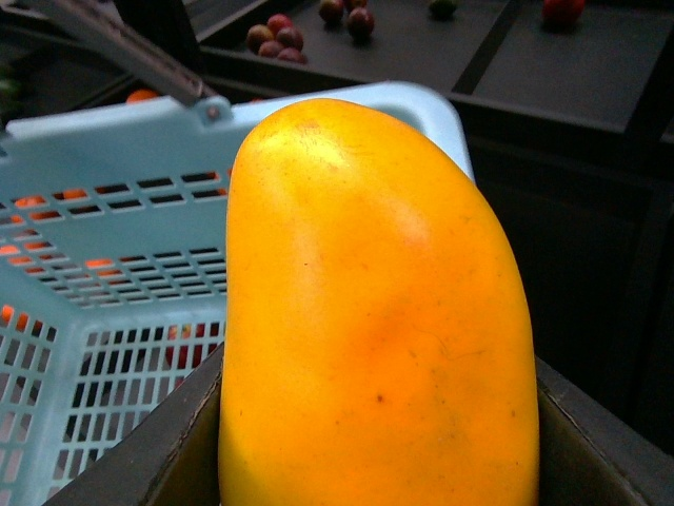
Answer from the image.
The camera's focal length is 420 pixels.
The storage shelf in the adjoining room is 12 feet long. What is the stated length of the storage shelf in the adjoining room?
12 feet
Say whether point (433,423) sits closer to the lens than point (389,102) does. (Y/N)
Y
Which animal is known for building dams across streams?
The beaver
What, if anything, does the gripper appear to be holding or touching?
A yellow-orange mango-like fruit.
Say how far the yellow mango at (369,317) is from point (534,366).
~35 mm
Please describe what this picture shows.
A large yellow-orange fruit resembling a mango fills the foreground, with a pale blue slotted basket beside it and several small round items on dark surfaces in the background.
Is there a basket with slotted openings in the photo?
Yes, there is.
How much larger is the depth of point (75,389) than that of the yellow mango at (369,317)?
~301 mm
